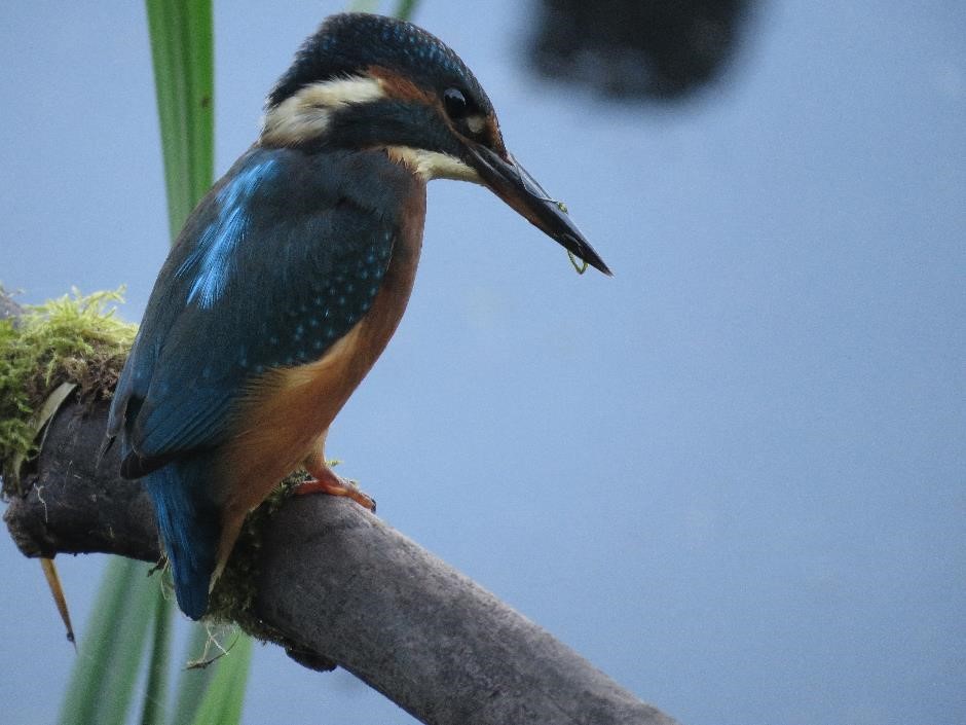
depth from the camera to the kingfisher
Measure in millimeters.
344 mm

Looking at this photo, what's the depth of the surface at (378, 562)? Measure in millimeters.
334 mm

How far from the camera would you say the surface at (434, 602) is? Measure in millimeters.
322 mm

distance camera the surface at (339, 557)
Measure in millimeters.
338 mm

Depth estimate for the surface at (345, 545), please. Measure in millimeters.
341 mm

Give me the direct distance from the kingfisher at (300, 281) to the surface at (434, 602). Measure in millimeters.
72 mm

